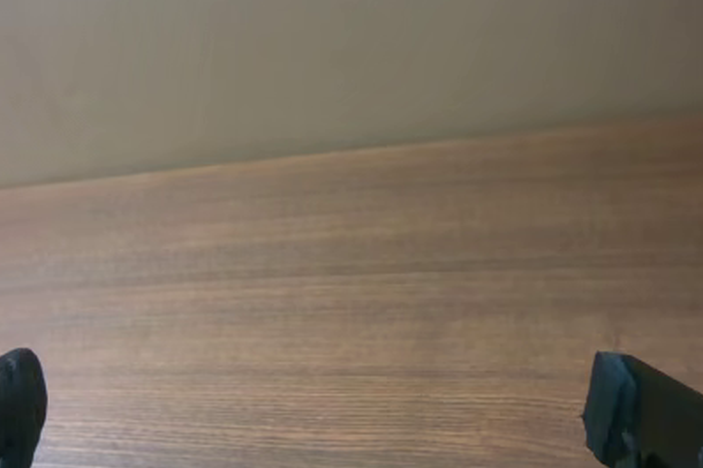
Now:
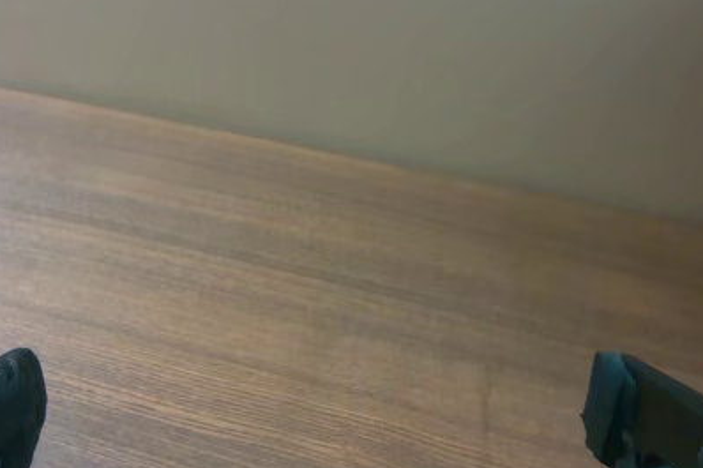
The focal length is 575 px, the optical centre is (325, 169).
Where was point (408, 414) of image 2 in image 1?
[537, 383]
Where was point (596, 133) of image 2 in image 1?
[667, 38]
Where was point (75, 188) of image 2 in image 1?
[169, 250]
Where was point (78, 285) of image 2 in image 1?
[192, 339]
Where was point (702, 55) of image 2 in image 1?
out of view
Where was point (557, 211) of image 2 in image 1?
[649, 131]
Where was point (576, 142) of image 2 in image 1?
[648, 54]
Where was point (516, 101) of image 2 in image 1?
[569, 34]
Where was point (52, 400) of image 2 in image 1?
[192, 451]
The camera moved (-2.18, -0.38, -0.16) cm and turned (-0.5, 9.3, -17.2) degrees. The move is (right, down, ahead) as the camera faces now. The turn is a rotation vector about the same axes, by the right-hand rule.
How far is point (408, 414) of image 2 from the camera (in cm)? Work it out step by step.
Match in image 1: (537, 383)
Lens distortion: small
With the camera's turn undone = (537, 383) rotated by (0.5, -9.3, 17.2) degrees = (369, 407)
Parallax in x = 369 - 408 = -39 px
Pixels from centre = 369 - 325 = 44 px
Depth = (focal length * move right - pixels from centre * move ahead) / parallax = (575 * (-2.18) - 44 * (-0.16)) / (-39) = (-1253.5 - (-7.04)) / (-39) = -1246.46 / (-39) = 32.0 cm
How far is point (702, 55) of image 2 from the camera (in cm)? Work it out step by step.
Match in image 1: out of view, so can't triangulate
Depth ≈ 55.4 cm
